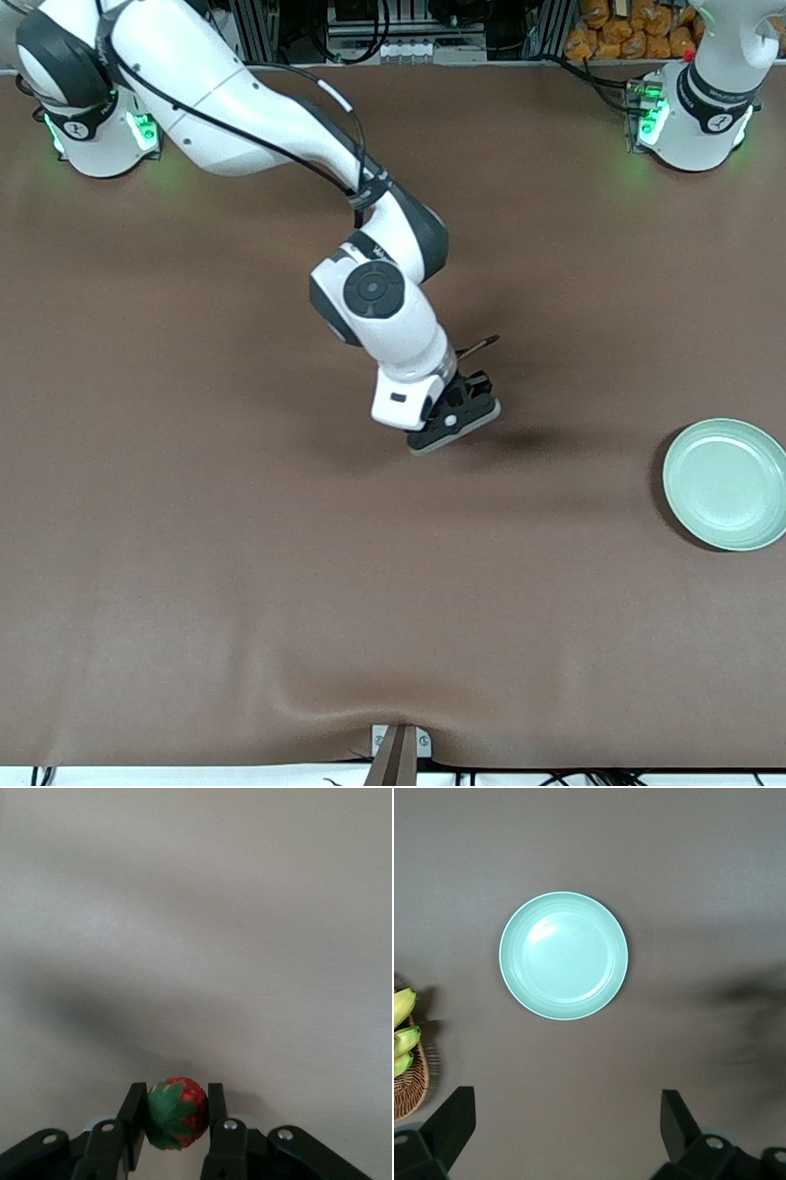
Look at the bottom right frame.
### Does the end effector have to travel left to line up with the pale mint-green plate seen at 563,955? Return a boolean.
True

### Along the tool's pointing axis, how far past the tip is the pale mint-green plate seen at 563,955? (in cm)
About 34.8 centimeters along the axis.

